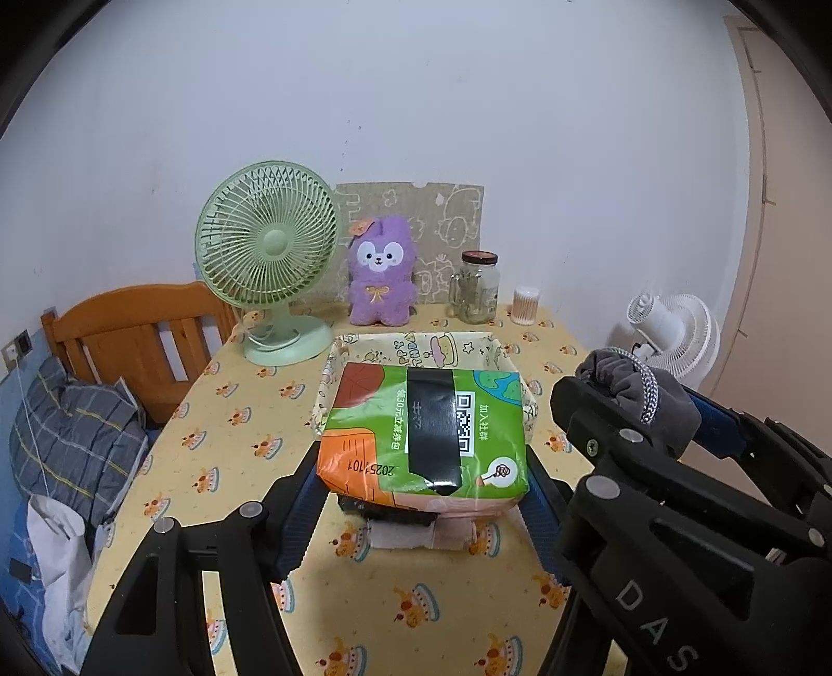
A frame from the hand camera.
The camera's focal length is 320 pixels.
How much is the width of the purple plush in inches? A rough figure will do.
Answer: 5 inches
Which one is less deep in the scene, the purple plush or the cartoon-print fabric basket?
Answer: The cartoon-print fabric basket
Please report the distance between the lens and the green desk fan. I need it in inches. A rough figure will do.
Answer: 14 inches
